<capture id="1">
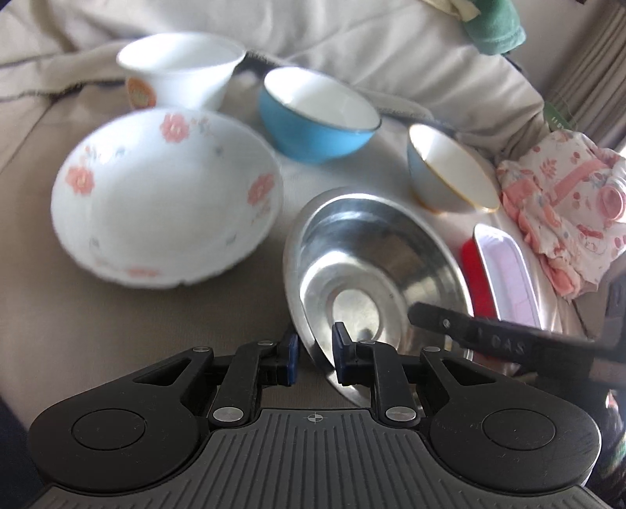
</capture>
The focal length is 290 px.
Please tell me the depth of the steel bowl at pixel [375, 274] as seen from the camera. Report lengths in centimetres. Approx. 22.0 cm
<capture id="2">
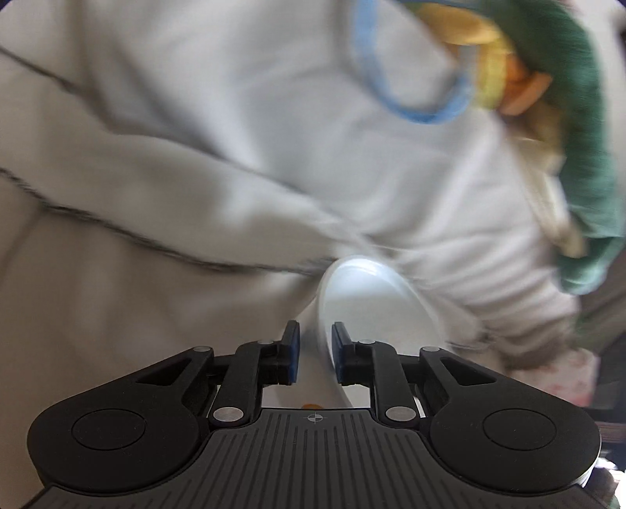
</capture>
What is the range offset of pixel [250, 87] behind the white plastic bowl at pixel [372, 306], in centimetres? Approx. 6.3 cm
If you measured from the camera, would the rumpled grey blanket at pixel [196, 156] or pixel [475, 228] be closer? The rumpled grey blanket at pixel [196, 156]
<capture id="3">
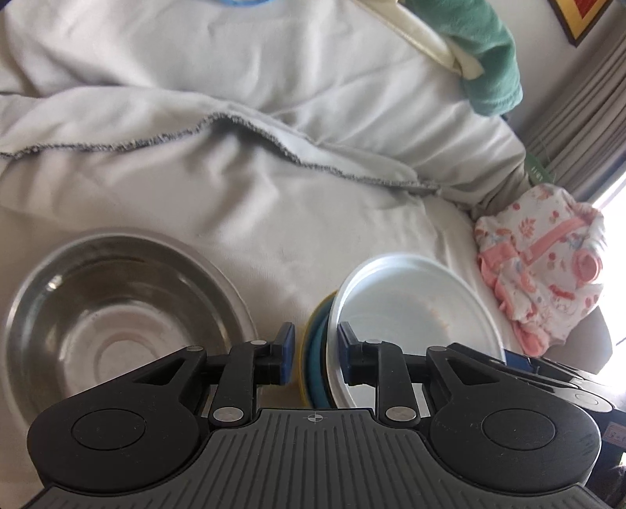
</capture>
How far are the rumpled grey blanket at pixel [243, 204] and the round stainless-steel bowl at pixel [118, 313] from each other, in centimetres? Approx. 18.1 cm
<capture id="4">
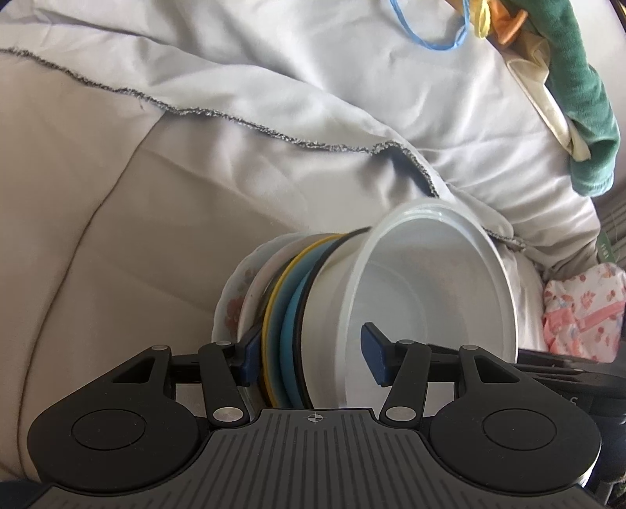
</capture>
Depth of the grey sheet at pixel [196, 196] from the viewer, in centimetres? Approx. 24.9 cm
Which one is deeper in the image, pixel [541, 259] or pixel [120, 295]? Pixel [541, 259]
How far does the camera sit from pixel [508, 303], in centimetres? Approx. 15.1 cm
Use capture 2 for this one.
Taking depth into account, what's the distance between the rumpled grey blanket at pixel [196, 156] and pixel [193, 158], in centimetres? Approx. 0.3 cm
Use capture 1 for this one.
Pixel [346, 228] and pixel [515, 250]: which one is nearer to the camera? Pixel [346, 228]
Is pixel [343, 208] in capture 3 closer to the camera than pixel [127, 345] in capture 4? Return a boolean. False
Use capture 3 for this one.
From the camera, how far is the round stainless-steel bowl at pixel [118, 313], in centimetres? Approx. 18.3 cm
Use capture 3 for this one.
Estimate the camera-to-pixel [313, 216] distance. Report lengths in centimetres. Approx. 36.9 cm
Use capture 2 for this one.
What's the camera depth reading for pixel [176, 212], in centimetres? Approx. 25.6 cm
